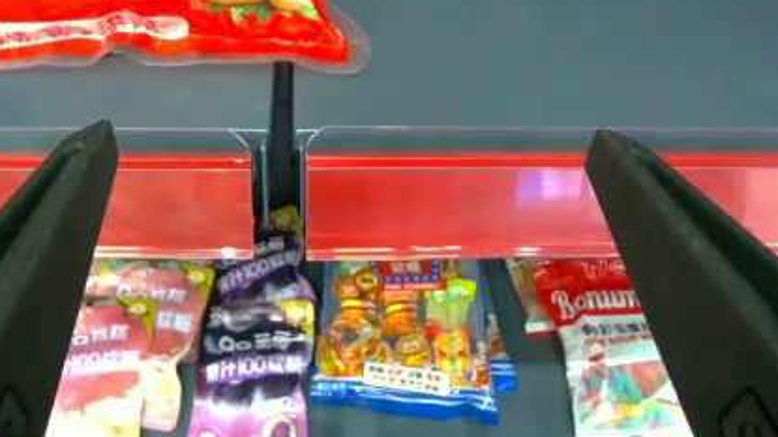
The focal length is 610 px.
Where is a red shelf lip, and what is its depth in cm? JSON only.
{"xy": [400, 207], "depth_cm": 22.2}
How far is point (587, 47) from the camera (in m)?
0.260
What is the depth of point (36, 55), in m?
0.254
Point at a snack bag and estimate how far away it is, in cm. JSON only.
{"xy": [405, 351], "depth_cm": 56.3}
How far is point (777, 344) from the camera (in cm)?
7.7
